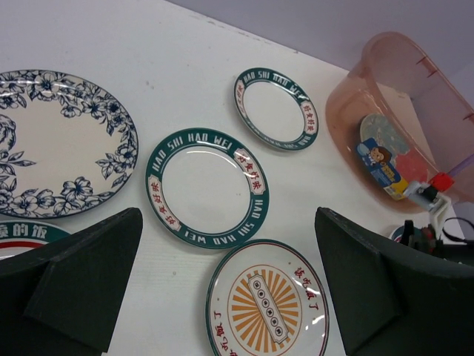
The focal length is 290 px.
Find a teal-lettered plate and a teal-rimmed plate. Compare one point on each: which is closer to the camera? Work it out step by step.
Teal-lettered plate: at (274, 105), depth ≈ 59.9 cm
Teal-rimmed plate: at (267, 303), depth ≈ 42.0 cm
Depths: 42.0 < 59.9
Answer: teal-rimmed plate
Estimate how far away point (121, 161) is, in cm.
40.5
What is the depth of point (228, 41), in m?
0.628
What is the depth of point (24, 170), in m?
0.353
